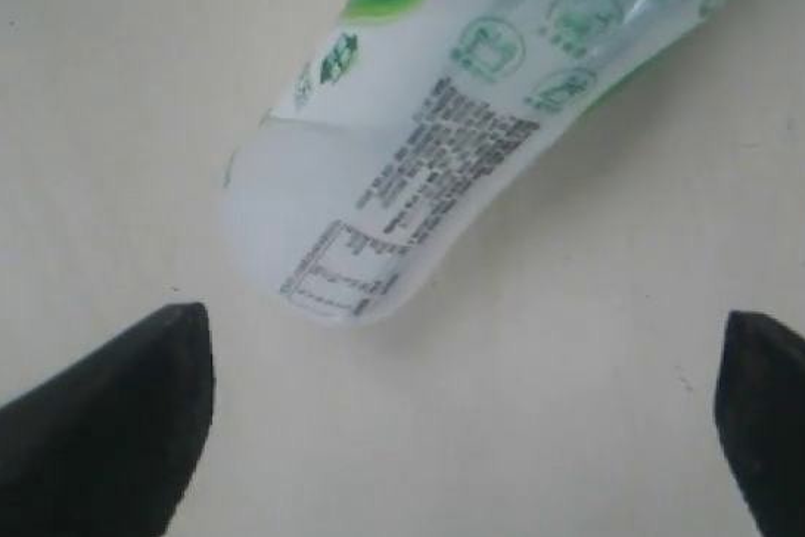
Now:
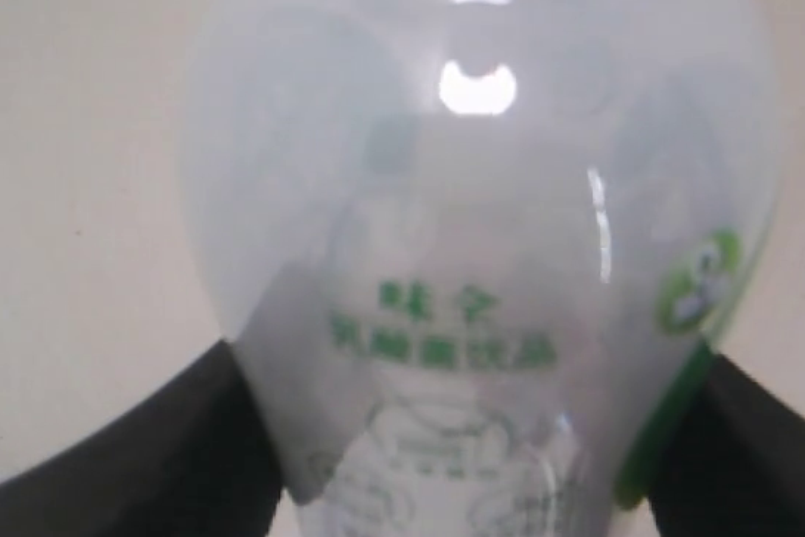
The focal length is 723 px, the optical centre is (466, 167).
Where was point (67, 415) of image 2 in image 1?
hidden
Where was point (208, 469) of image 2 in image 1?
on the gripper
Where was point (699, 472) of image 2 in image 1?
on the gripper
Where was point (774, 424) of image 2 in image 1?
on the gripper
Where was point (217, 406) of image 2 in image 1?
on the gripper
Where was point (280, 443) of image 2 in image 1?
on the gripper
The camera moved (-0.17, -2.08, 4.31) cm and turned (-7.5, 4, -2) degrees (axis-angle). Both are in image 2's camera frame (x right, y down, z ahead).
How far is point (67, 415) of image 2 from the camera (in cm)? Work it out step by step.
Same point in image 1: hidden, so can't triangulate
Estimated depth ≈ 36.9 cm
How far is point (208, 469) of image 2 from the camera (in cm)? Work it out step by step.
Same point in image 1: it moves with the camera, so can't triangulate
Estimated depth ≈ 8.0 cm
